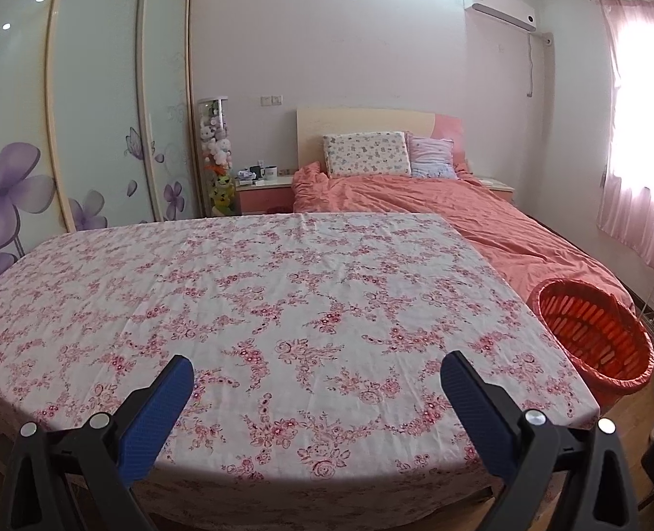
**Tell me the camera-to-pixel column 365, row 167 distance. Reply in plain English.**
I'd estimate 217cm.

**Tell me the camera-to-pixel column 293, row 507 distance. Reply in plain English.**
I'd estimate 21cm.

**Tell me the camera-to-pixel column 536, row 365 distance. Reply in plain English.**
I'd estimate 27cm.

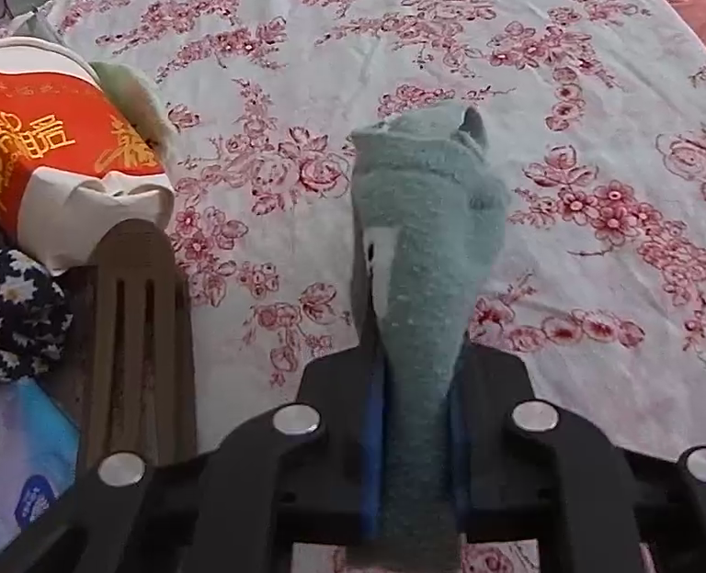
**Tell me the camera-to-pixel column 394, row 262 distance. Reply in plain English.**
I'd estimate 10cm.

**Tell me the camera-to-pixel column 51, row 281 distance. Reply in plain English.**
I'd estimate 14cm.

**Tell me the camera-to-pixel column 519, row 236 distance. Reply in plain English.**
I'd estimate 15cm.

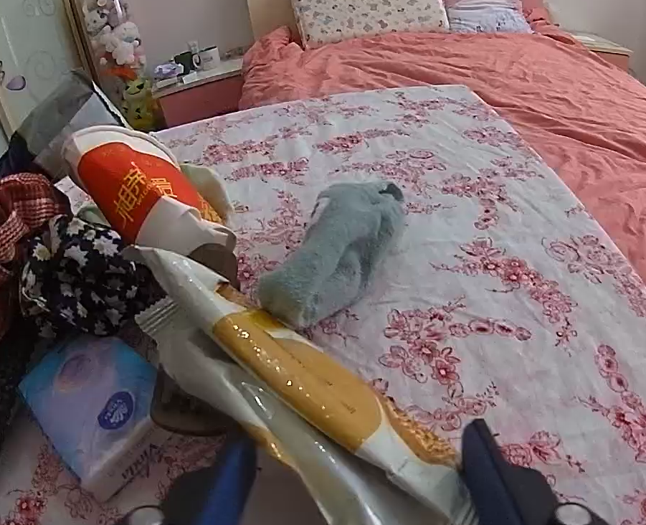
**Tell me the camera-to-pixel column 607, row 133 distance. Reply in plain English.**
I'd estimate 87cm.

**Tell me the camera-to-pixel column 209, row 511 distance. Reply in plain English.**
I'd estimate 7cm.

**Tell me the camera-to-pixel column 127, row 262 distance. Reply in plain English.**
I'd estimate 17cm.

